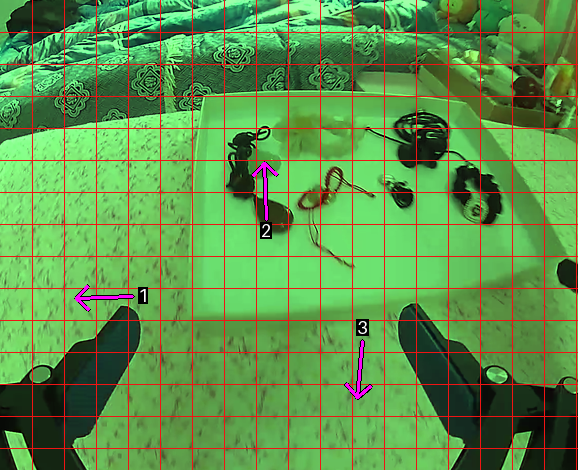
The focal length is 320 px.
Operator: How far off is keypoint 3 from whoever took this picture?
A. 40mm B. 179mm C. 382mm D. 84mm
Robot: B
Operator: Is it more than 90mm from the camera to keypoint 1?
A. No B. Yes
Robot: B
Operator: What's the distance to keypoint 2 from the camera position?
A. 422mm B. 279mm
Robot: B
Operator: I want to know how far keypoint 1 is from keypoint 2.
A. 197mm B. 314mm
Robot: A
